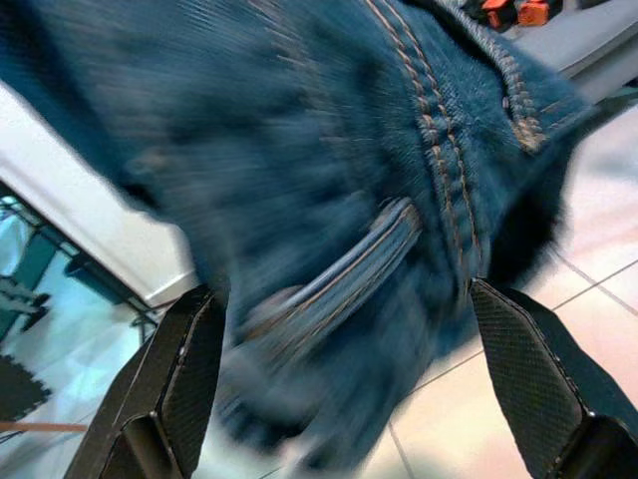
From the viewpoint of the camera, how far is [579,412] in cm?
6.8

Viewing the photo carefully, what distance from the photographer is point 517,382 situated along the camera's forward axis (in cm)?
8.8

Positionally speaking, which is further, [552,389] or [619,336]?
[619,336]

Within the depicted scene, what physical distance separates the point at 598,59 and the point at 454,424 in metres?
0.851

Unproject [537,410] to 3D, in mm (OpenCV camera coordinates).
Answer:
(43, 35, 79)

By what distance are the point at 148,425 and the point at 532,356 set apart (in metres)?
0.075

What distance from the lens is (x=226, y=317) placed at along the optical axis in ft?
0.327

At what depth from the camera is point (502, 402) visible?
0.096m

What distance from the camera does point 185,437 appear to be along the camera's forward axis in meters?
0.076

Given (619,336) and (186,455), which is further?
(619,336)

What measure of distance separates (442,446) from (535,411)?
84.2 centimetres

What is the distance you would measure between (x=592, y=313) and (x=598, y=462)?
0.959m

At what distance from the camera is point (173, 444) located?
7.2 centimetres

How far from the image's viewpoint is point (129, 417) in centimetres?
6.8

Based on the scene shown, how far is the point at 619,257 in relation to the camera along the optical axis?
2.943ft

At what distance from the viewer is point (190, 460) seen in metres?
0.082

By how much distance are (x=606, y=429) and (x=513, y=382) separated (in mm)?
24

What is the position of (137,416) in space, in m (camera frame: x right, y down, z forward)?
(-0.030, 0.031, 0.068)

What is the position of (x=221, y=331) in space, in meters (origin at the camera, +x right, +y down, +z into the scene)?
(-0.023, 0.024, 0.097)
